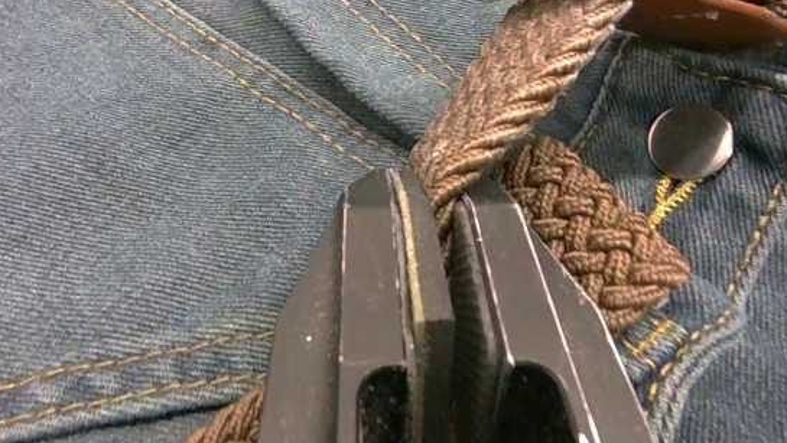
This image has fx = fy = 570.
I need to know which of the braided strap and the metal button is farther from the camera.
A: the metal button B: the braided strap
A
